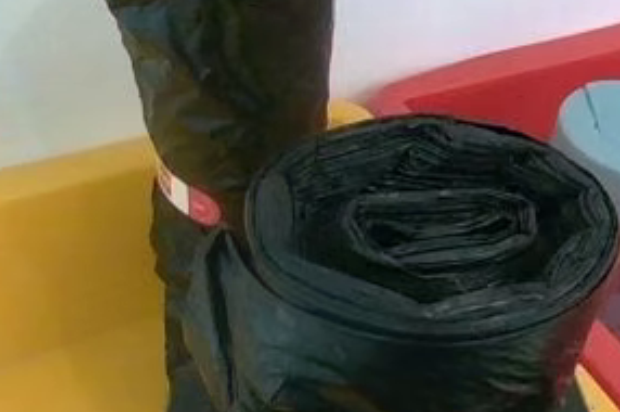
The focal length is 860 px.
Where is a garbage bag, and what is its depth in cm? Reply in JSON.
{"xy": [384, 339], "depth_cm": 10.6}
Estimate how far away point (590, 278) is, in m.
0.113
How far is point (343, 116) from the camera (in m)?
0.283
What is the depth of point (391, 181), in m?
0.112
